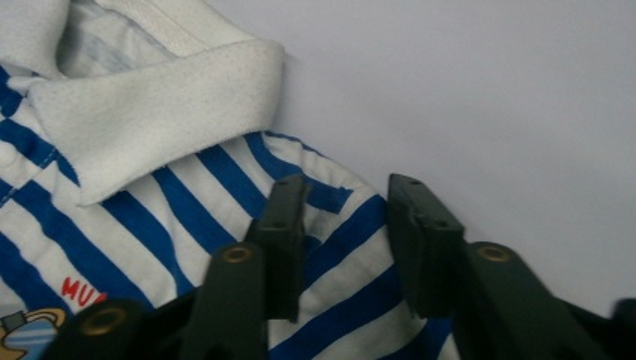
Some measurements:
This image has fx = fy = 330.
Of pixel column 197, row 330 and pixel column 279, row 137, the more remote from the camera is pixel column 279, row 137.
Seen from the camera, pixel column 354, row 38 lies at a depth of 5.2 inches.
The vector from pixel column 572, row 275 to pixel column 149, row 153 has a length of 5.5 inches.
The picture puts pixel column 149, row 153 at a depth of 4.0 inches.
From the viewpoint of this photo, pixel column 513, row 60 is 5.0 inches away.
Pixel column 279, row 137 lies at a distance from pixel column 197, row 330 of about 2.8 inches.
Pixel column 572, row 275 lies at roughly 4.0 inches from the camera.
In the real scene, pixel column 513, row 60 and pixel column 137, row 194 are separated by 5.8 inches, point to point.
